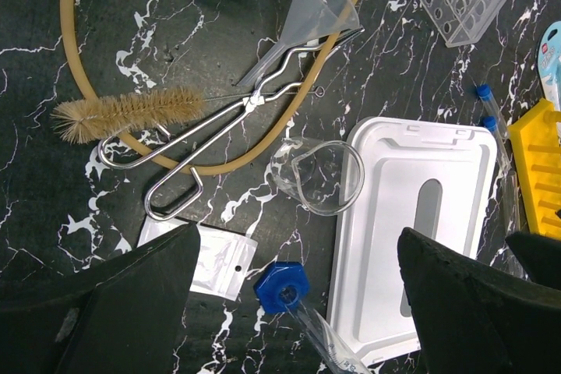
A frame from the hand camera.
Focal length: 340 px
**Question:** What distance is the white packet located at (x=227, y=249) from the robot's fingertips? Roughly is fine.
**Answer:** about 16 cm

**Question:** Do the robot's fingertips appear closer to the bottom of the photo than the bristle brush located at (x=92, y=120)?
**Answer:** yes

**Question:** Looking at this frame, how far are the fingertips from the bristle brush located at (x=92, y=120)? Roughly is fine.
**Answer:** about 16 cm

